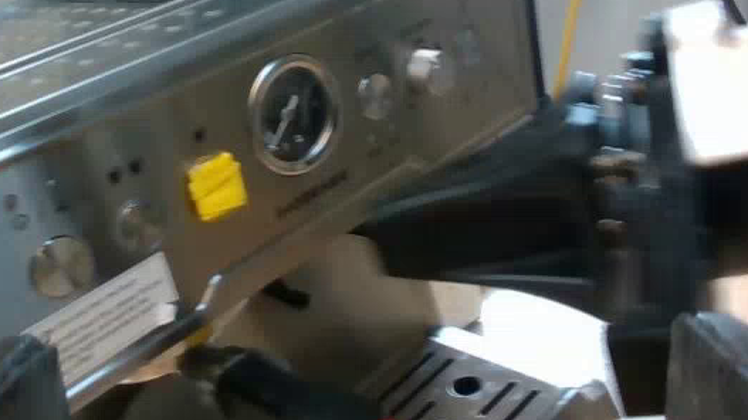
Give me the width of the yellow sticker at (215, 186), please.
0.9 in
Distance from camera: which is greater, the drip tray at (501, 398) or the pressure gauge at (293, 114)?
A) the drip tray
B) the pressure gauge
A) the drip tray
How far is the yellow sticker at (215, 186) from where the picture was taken?
A) 6.4 in
B) 11.8 in
B) 11.8 in
